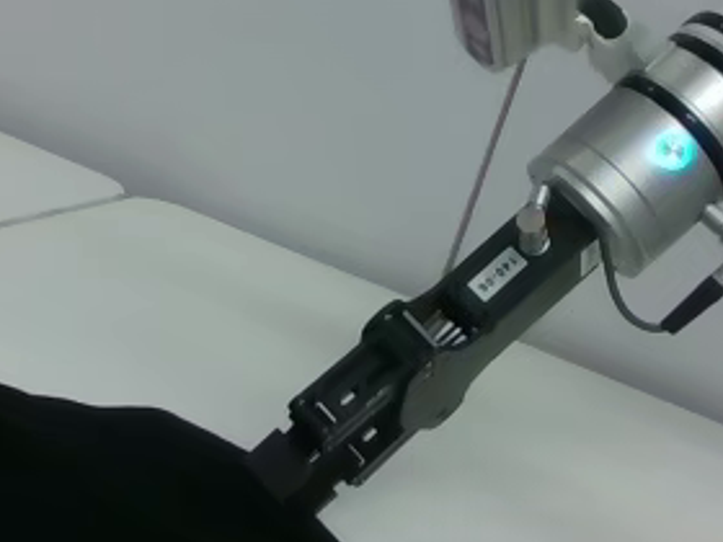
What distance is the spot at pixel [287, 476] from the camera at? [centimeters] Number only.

54.1

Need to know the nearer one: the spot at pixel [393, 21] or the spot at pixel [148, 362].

spot at pixel [148, 362]

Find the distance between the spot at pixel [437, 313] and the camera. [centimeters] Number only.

54.6

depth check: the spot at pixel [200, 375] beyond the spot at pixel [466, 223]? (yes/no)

No.

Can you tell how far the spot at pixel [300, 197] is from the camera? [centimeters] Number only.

88.8

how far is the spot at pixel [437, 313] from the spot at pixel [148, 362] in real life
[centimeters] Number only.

16.9

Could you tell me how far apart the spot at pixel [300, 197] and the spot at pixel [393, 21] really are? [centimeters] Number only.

11.2

